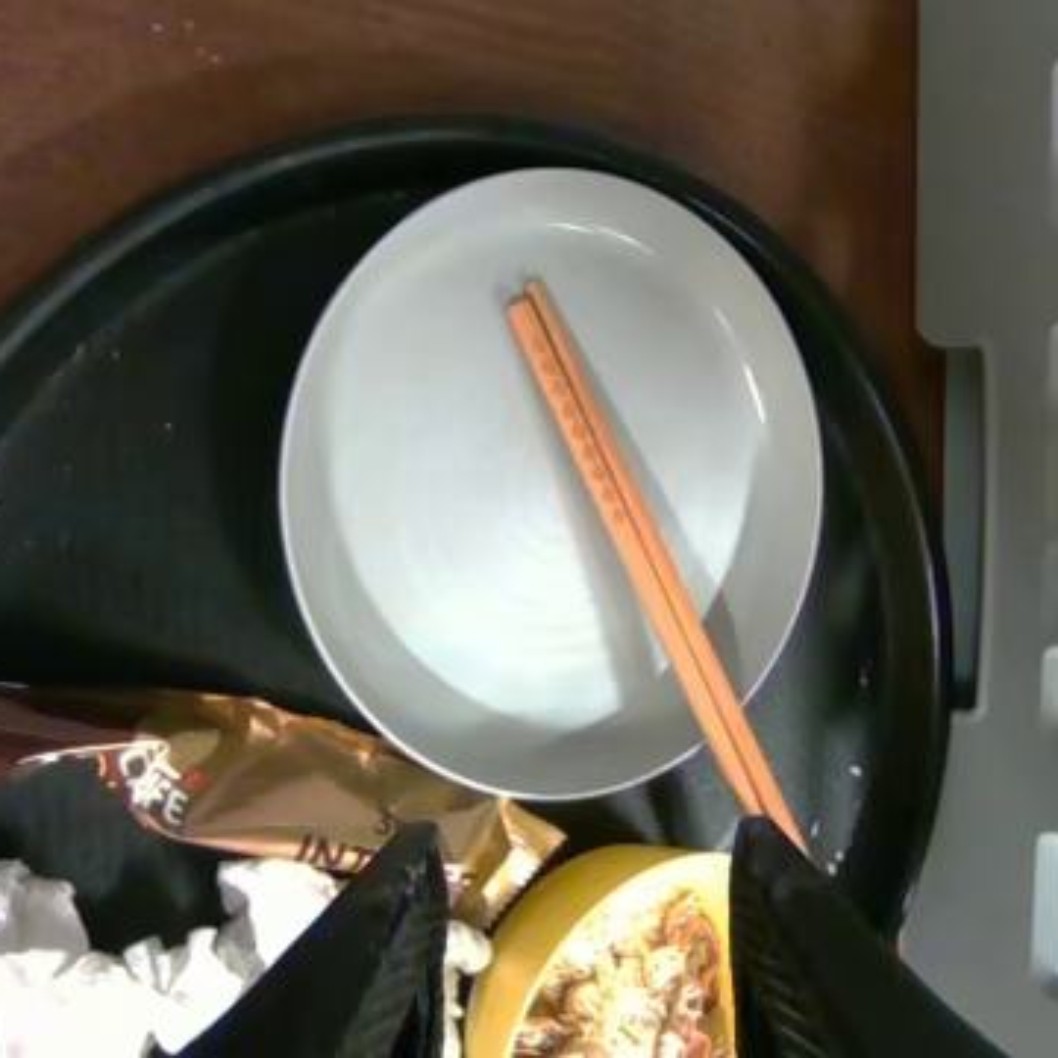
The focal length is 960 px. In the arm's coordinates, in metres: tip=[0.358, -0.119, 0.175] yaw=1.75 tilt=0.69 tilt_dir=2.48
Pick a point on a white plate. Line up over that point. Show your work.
White plate: at (492, 656)
Spot straight below the gripper: (226, 647)
Error right in the image ≈ 0.078 m
Error up in the image ≈ -0.008 m
Image right, in the arm's axes = (cos(yaw), sin(yaw)) = (cos(1.75), sin(1.75)) = (-0.178, 0.984)
Image up, in the arm's axes = (-sin(yaw), cos(yaw)) = (-0.984, -0.178)
Move = error right · image right + error up · image up = 0.078 · (-0.178, 0.984) + (-0.008) · (-0.984, -0.178) = (-0.006, 0.078) m
New position = tip + move = (0.358, -0.119) + (-0.006, 0.078) = (0.352, -0.041) m
Length of the move = √((-0.006)² + 0.078²) = 0.078 m
Already lined up (within 0.02 m)? 0.078 ≥ 0.02, so no
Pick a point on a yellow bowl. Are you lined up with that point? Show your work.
Yellow bowl: at (630, 868)
Spot straight below the gripper: (226, 647)
Error right in the image ≈ 0.105 m
Error up in the image ≈ -0.067 m
Image right, in the arm's axes = (cos(yaw), sin(yaw)) = (cos(1.75), sin(1.75)) = (-0.178, 0.984)
Image up, in the arm's axes = (-sin(yaw), cos(yaw)) = (-0.984, -0.178)
Move = error right · image right + error up · image up = 0.105 · (-0.178, 0.984) + (-0.067) · (-0.984, -0.178) = (0.047, 0.115) m
New position = tip + move = (0.358, -0.119) + (0.047, 0.115) = (0.405, -0.004) m
Length of the move = √(0.047² + 0.115²) = 0.124 m
Lined up (within 0.02 m)? 0.124 ≥ 0.02, so no
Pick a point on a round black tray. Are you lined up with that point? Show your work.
Round black tray: at (60, 556)
Spot straight below the gripper: (226, 647)
Error right in the image ≈ -0.038 m
Error up in the image ≈ 0.025 m
Image right, in the arm's axes = (cos(yaw), sin(yaw)) = (cos(1.75), sin(1.75)) = (-0.178, 0.984)
Image up, in the arm's axes = (-sin(yaw), cos(yaw)) = (-0.984, -0.178)
Move = error right · image right + error up · image up = -0.038 · (-0.178, 0.984) + 0.025 · (-0.984, -0.178) = (-0.018, -0.042) m
New position = tip + move = (0.358, -0.119) + (-0.018, -0.042) = (0.340, -0.161) m
Length of the move = √((-0.018)² + (-0.042)²) = 0.046 m
Lined up (within 0.02 m)? 0.046 ≥ 0.02, so no
